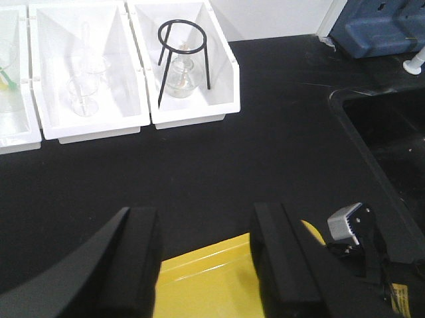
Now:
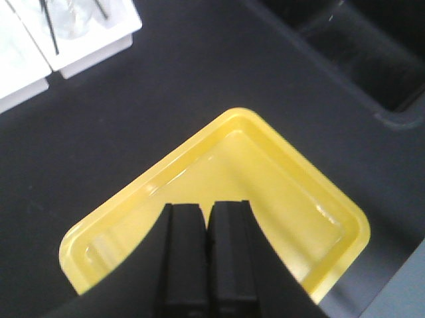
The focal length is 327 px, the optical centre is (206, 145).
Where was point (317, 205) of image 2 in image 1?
out of view
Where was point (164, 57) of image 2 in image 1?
[246, 141]
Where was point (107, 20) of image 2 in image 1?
[209, 91]
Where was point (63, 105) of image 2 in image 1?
[145, 152]
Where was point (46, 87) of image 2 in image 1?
[139, 131]
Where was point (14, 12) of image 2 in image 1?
[142, 67]
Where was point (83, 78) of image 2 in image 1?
[170, 134]
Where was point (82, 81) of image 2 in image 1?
[169, 137]
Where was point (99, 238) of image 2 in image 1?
hidden
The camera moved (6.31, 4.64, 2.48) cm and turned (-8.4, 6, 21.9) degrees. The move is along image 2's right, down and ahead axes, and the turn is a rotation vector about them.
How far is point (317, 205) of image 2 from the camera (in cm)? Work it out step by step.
Same point in image 1: out of view, so can't triangulate
Depth ~ 47.1 cm
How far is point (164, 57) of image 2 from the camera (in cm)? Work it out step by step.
Same point in image 1: (246, 141)
Lens distortion: small
Without the rotation = (246, 141) rotated by (8.4, -6, -21.9) degrees = (199, 86)
Parallax in x = 199 - 164 = 35 px
Pixels from centre = 199 - 206 = -7 px
Depth = (focal length * move right - pixels from centre * move ahead) / parallax = (327 * 6.31 - (-7) * 2.48) / 35 = (2063.37 - (-17.36)) / 35 = 2080.73 / 35 = 59.4 cm
